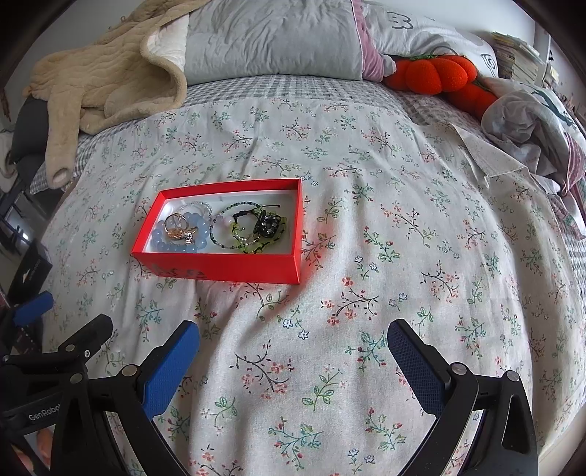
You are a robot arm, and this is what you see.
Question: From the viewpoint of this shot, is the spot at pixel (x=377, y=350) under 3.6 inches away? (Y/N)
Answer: N

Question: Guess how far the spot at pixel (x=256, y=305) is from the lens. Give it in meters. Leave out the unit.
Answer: 0.215

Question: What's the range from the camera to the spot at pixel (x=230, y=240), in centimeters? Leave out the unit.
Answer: 21.2

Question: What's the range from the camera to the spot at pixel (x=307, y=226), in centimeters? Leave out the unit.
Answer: 26.5

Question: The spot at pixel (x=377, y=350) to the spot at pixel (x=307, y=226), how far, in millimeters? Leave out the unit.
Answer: 159

